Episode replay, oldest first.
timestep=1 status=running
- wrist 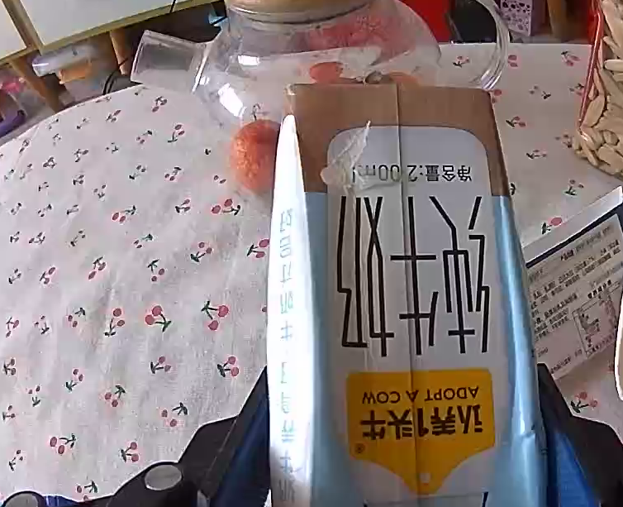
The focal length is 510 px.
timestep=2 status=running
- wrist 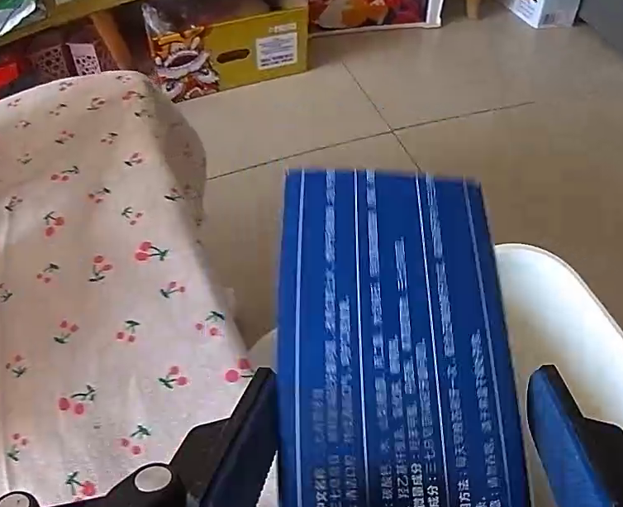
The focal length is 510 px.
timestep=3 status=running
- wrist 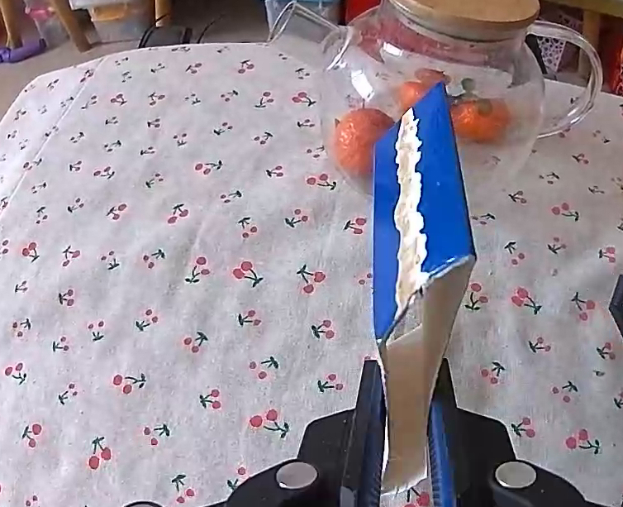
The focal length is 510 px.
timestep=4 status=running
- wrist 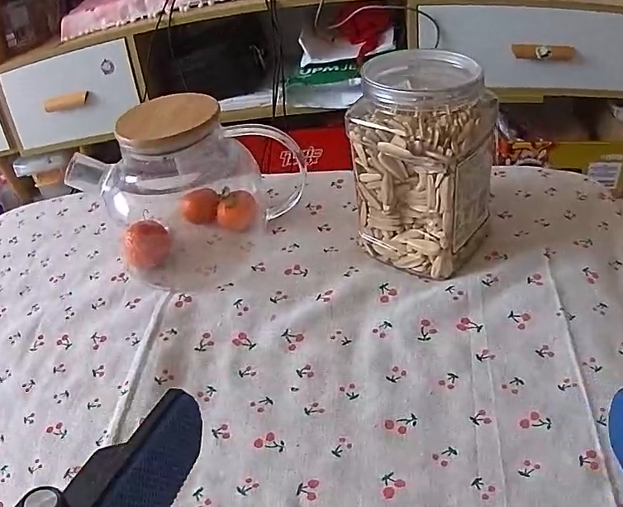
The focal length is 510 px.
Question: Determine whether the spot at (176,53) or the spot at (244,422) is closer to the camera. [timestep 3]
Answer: The spot at (244,422)

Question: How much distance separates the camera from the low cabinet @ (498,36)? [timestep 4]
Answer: 828 millimetres

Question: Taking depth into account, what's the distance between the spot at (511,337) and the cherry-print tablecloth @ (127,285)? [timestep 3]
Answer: 218 millimetres

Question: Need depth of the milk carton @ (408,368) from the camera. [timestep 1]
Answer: 90 millimetres

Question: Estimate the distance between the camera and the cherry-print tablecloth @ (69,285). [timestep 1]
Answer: 300 millimetres

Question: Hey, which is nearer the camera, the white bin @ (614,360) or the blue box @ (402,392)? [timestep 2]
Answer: The blue box

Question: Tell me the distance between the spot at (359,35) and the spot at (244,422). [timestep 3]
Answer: 207 millimetres

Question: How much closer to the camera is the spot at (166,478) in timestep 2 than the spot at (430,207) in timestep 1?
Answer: 22 millimetres

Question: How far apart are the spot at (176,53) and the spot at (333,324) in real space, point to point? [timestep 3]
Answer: 296 millimetres

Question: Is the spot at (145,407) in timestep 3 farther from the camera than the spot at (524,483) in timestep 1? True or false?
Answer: True

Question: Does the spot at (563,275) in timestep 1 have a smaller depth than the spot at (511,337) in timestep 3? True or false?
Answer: True

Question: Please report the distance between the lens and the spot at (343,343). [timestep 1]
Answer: 91 millimetres

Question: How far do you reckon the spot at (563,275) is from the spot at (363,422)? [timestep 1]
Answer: 137 millimetres

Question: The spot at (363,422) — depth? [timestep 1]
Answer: 87 millimetres

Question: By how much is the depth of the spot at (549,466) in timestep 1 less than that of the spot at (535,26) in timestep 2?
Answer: 951 millimetres

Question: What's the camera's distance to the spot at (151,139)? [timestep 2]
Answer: 319 millimetres

